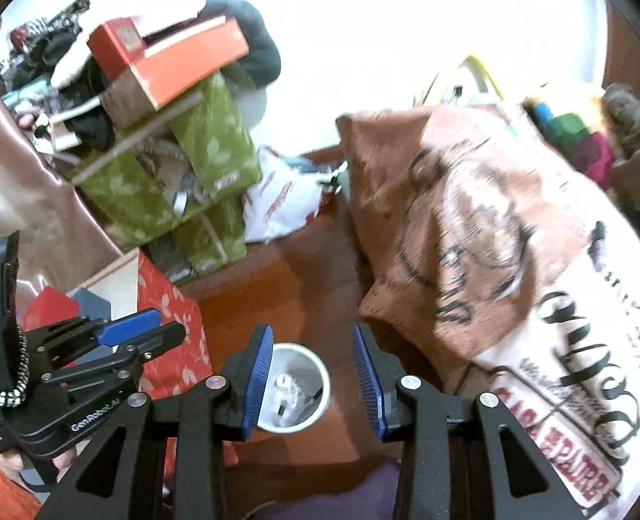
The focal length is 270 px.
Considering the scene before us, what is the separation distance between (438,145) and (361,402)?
584 millimetres

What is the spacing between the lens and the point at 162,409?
0.205 feet

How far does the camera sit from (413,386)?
7.3 cm

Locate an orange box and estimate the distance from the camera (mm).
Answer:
(174,68), 294 mm

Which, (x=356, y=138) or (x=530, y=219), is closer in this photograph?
(x=530, y=219)

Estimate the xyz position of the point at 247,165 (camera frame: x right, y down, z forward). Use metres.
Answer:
(-0.164, -0.216, 0.562)

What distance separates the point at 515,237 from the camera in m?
0.26

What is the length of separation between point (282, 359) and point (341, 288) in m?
0.30

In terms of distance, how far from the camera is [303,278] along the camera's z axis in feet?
2.71

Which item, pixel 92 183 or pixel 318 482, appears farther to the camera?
pixel 318 482

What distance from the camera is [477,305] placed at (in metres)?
0.28

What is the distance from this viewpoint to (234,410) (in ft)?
0.22

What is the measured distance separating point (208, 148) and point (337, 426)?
0.71m

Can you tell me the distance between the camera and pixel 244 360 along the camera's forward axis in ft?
0.29

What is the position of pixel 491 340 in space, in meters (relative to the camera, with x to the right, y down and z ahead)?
(0.197, 0.090, 0.248)

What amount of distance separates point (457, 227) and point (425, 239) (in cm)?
4.3

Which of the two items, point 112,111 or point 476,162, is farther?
point 112,111

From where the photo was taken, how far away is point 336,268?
0.83 meters
